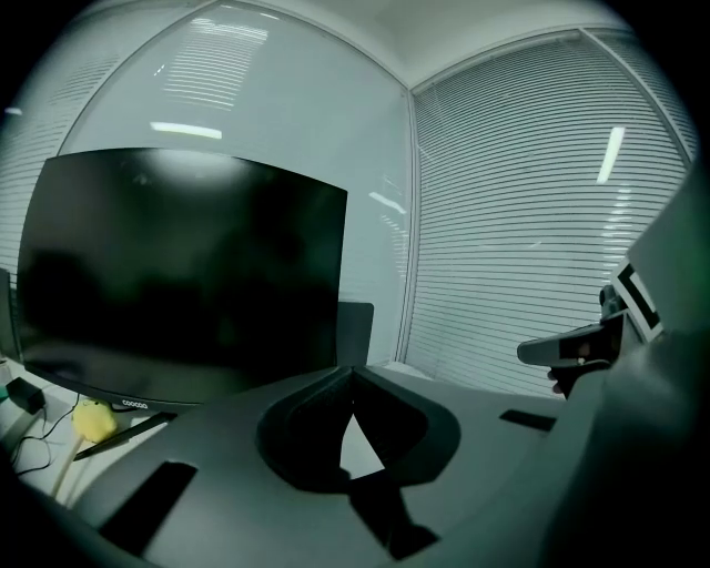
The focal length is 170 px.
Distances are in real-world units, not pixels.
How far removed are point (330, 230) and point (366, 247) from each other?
0.998ft

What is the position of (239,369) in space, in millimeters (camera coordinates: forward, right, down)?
(165, -138, 103)

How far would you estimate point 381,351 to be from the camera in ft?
1.98

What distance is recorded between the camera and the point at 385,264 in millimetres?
586

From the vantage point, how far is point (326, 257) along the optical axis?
0.24 m

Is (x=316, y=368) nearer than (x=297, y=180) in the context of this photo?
No

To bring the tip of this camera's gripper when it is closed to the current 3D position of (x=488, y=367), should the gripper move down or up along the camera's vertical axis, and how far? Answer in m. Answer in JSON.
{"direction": "down", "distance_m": 0.211}

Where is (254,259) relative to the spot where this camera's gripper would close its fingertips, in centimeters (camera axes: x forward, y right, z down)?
(6.8, -12.4, -8.4)

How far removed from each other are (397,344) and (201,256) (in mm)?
679

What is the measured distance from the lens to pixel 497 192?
1.361 ft

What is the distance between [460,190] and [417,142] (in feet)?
1.31

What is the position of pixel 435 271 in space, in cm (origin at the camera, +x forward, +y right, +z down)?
(60.7, 31.5, -5.3)

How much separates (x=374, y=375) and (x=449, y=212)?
0.68 m

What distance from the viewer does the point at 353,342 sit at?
450mm

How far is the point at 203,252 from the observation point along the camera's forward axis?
144 mm

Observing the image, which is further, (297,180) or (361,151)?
(361,151)

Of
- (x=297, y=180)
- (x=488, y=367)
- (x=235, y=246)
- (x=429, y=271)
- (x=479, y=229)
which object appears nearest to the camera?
(x=235, y=246)

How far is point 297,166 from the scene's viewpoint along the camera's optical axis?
36.9cm

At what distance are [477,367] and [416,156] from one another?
92.0cm

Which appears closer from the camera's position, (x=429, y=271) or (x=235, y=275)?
(x=235, y=275)

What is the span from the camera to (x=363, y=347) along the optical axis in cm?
48.1

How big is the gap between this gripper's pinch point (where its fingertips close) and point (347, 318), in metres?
0.32

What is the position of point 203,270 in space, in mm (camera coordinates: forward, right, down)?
(145, -163, -16)

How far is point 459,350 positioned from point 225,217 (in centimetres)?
68.9

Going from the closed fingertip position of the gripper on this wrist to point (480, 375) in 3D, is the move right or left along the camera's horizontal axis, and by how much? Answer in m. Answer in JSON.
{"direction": "right", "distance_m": 0.407}

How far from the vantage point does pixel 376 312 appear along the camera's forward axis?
57.2 centimetres

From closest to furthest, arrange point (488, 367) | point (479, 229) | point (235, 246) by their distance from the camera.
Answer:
point (235, 246) < point (488, 367) < point (479, 229)
